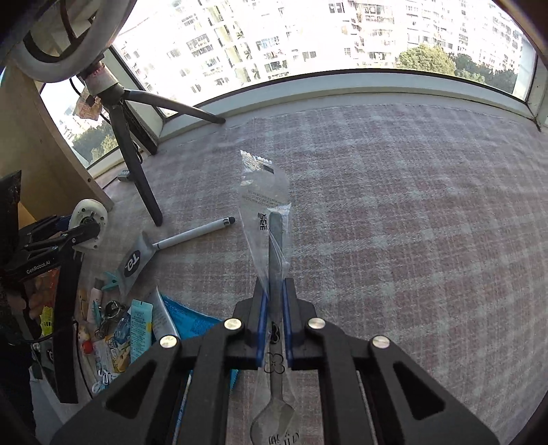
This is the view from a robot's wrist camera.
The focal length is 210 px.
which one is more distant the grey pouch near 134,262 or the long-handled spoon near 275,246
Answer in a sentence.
Ranking the grey pouch near 134,262 and the long-handled spoon near 275,246 by depth, the farther comes out as the grey pouch.
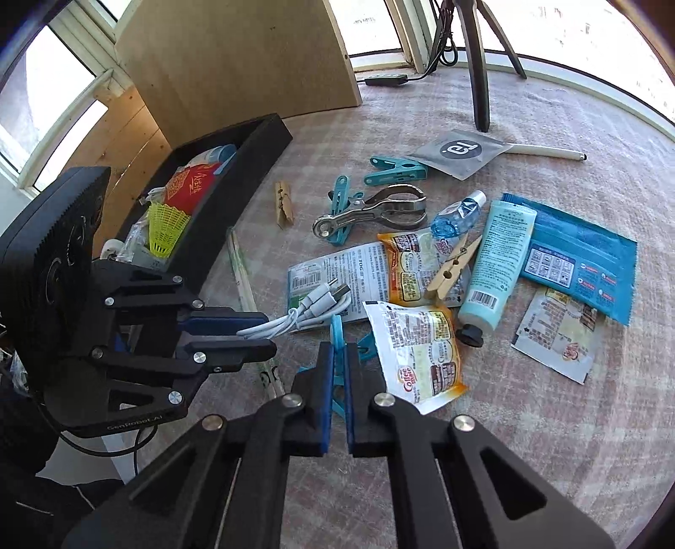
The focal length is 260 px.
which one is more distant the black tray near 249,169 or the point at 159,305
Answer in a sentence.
Ranking the black tray near 249,169 and the point at 159,305 by depth, the farther comes out as the black tray near 249,169.
